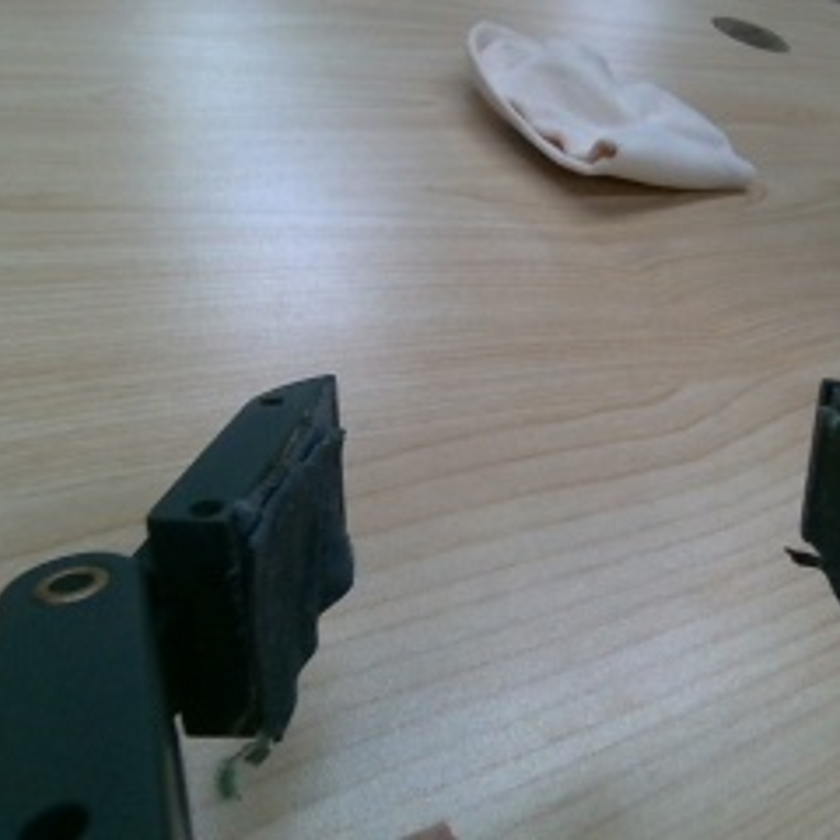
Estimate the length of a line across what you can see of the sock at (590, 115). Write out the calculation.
Actual size ≈ 10.5 cm
Opposite edges: (468, 49), (723, 188)
Size in pixels = √((723 − 468)² + (188 − 49)²) = 290 px
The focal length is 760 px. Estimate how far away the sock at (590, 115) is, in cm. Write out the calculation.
Depth = focal length × actual size ÷ size in pixels = 760 × 10.5 ÷ 290 = 27.5 cm
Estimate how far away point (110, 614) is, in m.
0.062
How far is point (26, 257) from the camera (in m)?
0.168
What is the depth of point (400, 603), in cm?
13.1
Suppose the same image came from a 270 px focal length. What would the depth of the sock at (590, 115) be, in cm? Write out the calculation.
Depth = focal length × actual size ÷ size in pixels = 270 × 10.5 ÷ 290 = 9.8 cm
